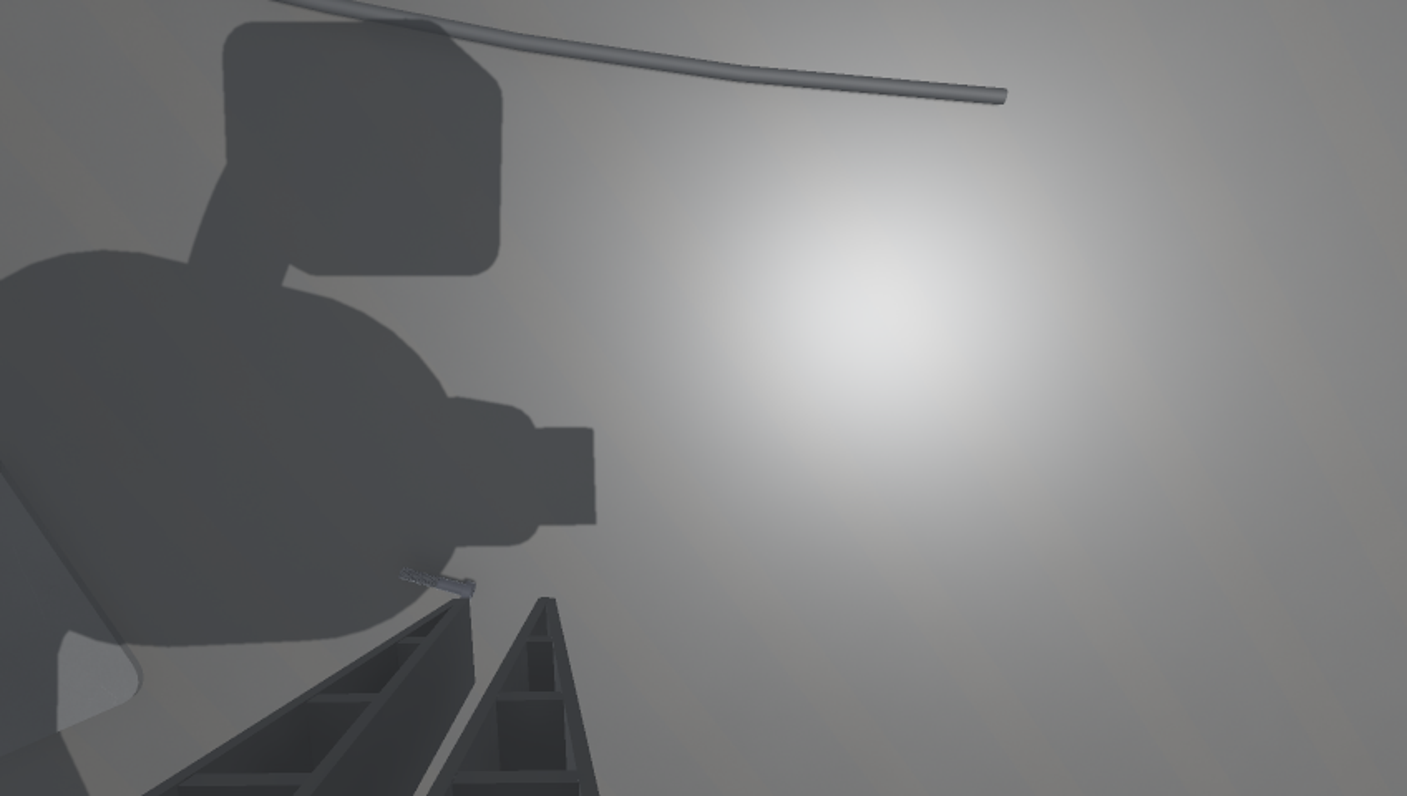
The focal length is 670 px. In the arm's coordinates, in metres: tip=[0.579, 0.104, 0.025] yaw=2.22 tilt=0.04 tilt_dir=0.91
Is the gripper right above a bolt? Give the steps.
Bolt: pixel (440, 582)
Going straight down, the gripper lands at: (581, 490)
Offset right in the image ~ -0.036 m
Offset up in the image ~ -0.022 m
Image right, in the arm's axes = (cos(yaw), sin(yaw)) = (cos(2.22), sin(2.22)) = (-0.605, 0.797)
Image up, in the arm's axes = (-sin(yaw), cos(yaw)) = (-0.797, -0.605)
Move = offset right * image right + offset up * image up = -0.036 * (-0.605, 0.797) + (-0.022) * (-0.797, -0.605) = (0.039, -0.015) m
Goal = tip + move = (0.579, 0.104) + (0.039, -0.015) = (0.618, 0.089) m
Distance to move = sqrt(0.039**2 + (-0.015)**2) = 0.042 m
Lined up (within 0.02 m)? 0.042 >= 0.02, so no
